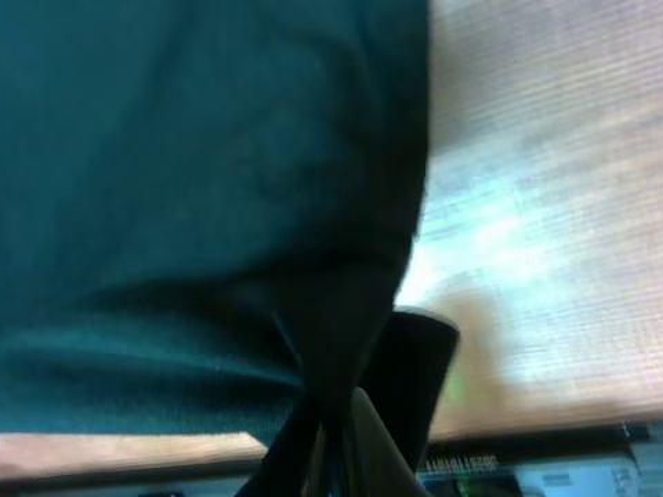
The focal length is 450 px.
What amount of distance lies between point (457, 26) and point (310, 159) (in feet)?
0.257

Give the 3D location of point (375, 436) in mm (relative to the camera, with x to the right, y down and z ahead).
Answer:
(7, 29, 68)

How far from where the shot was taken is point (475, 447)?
304mm

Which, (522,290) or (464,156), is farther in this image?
(522,290)

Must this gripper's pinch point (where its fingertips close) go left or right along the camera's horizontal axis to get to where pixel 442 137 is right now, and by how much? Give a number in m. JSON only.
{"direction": "right", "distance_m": 0.048}

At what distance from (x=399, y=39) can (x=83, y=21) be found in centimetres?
12.6

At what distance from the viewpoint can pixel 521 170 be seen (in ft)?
0.649

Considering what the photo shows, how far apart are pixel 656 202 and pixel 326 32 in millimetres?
163

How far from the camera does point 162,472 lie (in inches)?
15.45

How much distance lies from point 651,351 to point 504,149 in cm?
15.6

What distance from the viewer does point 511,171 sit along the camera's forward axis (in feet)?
0.652

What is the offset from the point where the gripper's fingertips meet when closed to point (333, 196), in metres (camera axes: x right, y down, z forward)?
(0.001, -0.058, 0.111)

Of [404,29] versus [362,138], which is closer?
[404,29]

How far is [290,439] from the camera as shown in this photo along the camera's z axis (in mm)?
68

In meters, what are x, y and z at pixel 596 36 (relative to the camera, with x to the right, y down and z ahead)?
(0.099, -0.079, 0.164)

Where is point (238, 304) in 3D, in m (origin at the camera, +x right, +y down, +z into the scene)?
(-0.048, 0.029, 0.232)

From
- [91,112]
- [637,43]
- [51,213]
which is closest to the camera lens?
[637,43]

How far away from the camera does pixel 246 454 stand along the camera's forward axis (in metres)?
0.362

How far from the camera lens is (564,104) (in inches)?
7.07

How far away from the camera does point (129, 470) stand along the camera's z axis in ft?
1.312

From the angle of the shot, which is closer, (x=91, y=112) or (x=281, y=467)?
(x=281, y=467)

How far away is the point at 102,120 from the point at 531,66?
0.604 feet

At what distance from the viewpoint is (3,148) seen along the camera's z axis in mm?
216

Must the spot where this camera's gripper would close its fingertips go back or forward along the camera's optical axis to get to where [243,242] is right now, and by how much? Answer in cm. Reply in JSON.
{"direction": "forward", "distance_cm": 12.5}

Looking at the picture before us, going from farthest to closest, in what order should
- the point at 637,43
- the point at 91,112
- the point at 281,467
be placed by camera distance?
the point at 91,112, the point at 637,43, the point at 281,467

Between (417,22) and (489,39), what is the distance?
0.093ft

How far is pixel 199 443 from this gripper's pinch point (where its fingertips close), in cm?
31.1
